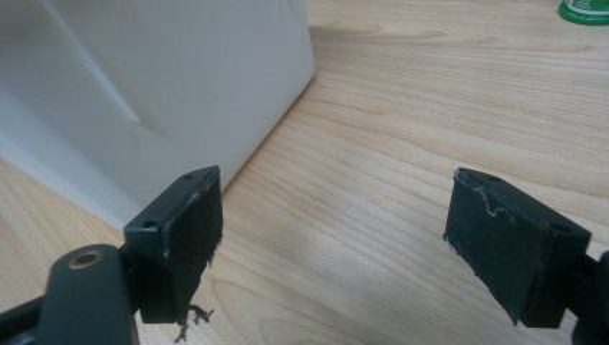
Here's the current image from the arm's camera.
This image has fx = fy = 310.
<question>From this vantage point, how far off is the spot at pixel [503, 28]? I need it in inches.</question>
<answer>8.4 inches</answer>
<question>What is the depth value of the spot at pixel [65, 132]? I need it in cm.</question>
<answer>10.0 centimeters</answer>
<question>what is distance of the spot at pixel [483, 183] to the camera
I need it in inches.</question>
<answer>3.2 inches</answer>
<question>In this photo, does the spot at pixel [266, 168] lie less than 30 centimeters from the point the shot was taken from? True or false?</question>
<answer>true</answer>
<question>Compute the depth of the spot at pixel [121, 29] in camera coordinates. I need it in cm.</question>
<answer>10.3 centimeters</answer>
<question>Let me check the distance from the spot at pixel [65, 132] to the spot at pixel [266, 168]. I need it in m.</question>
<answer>0.097 meters</answer>
